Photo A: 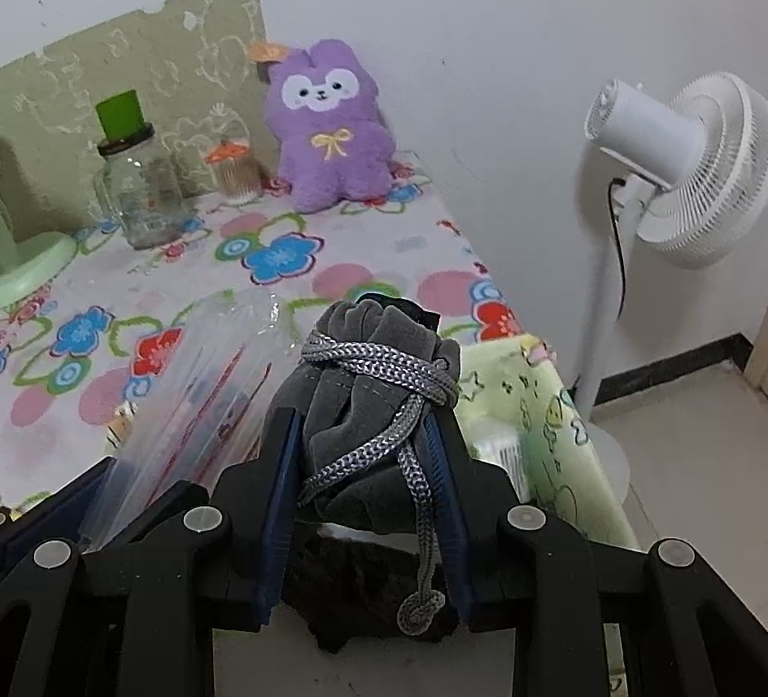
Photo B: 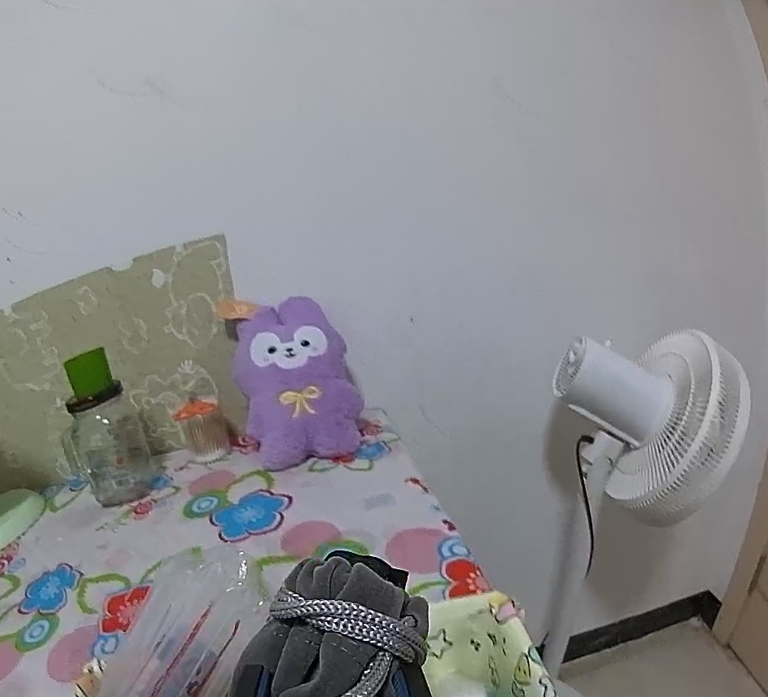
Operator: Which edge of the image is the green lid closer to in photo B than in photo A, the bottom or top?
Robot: Bottom.
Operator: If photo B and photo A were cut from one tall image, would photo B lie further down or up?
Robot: Up.
